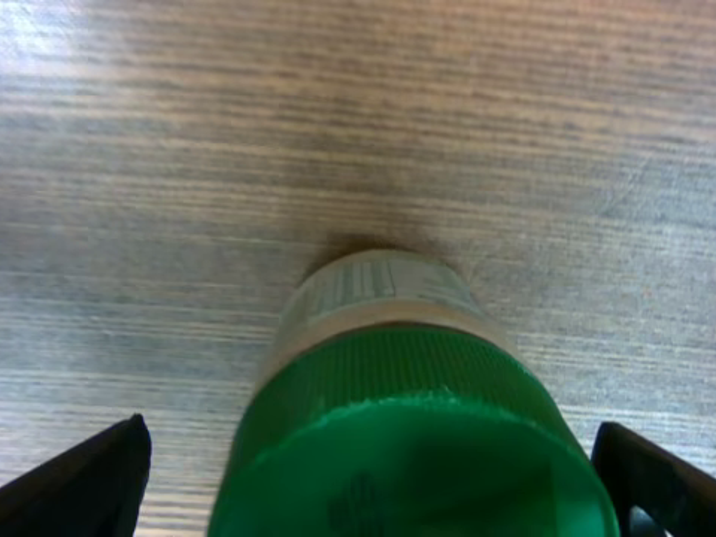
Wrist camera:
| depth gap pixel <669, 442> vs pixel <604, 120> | 30mm |
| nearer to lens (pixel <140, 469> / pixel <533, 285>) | pixel <140, 469> |
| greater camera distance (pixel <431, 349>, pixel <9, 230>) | pixel <9, 230> |
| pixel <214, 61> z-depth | 132mm |
